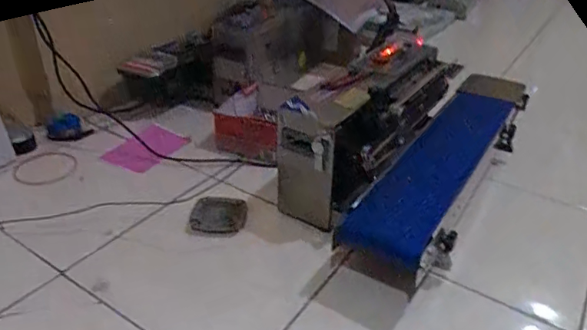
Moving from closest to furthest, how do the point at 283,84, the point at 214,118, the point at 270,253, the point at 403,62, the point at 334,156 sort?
the point at 334,156 → the point at 270,253 → the point at 403,62 → the point at 214,118 → the point at 283,84

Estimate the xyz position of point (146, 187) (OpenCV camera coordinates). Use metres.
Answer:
(-0.374, 0.058, 1.224)

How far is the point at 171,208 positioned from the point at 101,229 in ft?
0.469

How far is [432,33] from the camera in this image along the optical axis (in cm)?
251.6

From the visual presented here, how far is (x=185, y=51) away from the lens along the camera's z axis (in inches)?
49.00

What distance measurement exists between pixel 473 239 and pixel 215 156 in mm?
689

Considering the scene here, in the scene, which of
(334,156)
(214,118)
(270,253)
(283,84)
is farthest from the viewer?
(283,84)

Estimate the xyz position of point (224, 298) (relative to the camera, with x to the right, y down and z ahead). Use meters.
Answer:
(-0.151, 0.292, 1.054)

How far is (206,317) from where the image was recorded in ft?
3.448

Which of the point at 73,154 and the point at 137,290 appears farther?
the point at 73,154

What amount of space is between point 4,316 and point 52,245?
0.601 feet

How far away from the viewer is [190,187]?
3.997ft

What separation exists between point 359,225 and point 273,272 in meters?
0.256

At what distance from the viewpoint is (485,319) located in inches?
32.21

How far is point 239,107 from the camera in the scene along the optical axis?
5.255 feet

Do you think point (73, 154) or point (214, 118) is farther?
point (214, 118)

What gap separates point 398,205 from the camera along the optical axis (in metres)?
0.883

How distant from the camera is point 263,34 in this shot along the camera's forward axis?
1.548 m

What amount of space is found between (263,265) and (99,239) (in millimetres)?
341

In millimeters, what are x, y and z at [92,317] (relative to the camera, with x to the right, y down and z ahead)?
(-340, 258, 815)

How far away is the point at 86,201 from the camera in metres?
1.172

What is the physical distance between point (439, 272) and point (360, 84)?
44.0 centimetres
